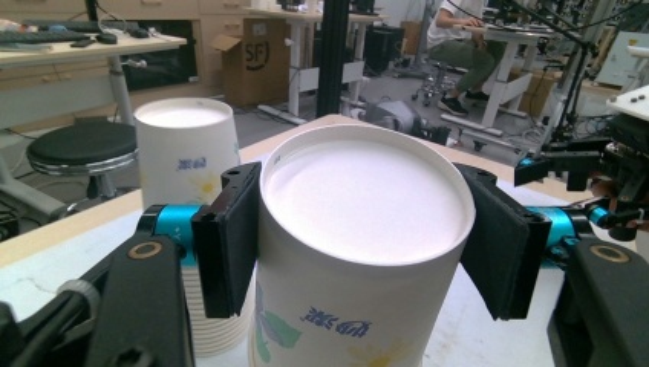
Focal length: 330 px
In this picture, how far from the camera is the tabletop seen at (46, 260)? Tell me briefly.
Roughly 32 cm.
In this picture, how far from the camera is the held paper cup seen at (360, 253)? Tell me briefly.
Roughly 7 cm.
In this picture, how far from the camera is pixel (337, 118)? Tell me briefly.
Roughly 79 cm.
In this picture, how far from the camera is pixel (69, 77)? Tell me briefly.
Roughly 153 cm.
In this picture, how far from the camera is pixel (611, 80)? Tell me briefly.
Roughly 364 cm.
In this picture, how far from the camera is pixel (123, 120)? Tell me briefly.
Roughly 174 cm.
